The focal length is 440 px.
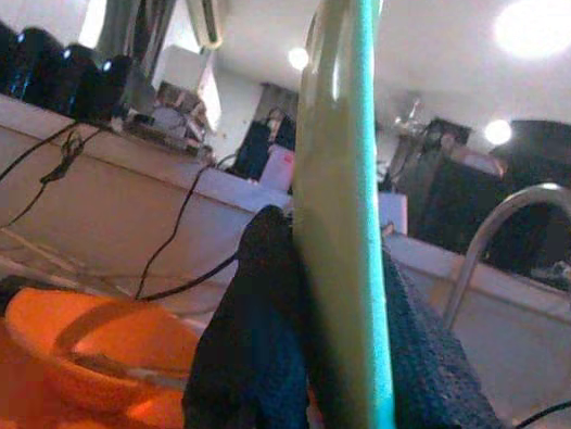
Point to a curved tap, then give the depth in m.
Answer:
[522, 198], 0.484 m

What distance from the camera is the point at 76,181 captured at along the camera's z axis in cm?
56.1

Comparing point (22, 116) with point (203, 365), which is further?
point (22, 116)

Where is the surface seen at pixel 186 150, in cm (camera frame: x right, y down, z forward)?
(-12.1, -7.7, 53.3)

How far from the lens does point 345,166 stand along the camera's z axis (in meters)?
0.061

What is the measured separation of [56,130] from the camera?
1.783 feet

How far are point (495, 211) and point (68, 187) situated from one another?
528mm

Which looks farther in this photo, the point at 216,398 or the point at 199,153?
the point at 199,153

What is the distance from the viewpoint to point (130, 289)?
1.825 feet

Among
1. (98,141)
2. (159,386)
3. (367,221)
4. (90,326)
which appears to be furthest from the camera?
(98,141)

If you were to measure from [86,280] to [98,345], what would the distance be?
5.54 inches

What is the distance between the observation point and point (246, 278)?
0.069 metres

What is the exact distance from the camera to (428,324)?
6.5 centimetres

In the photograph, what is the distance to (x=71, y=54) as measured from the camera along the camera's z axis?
57.8 centimetres

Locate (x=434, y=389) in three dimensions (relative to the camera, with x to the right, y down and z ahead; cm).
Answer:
(1.9, 2.3, 5.8)

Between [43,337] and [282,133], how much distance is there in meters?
0.381

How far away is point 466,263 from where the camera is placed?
1.877 ft

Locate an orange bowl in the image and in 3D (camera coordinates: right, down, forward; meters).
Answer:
[96,354], at (-0.182, 0.135, 0.418)

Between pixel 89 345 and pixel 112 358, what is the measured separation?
0.091 feet
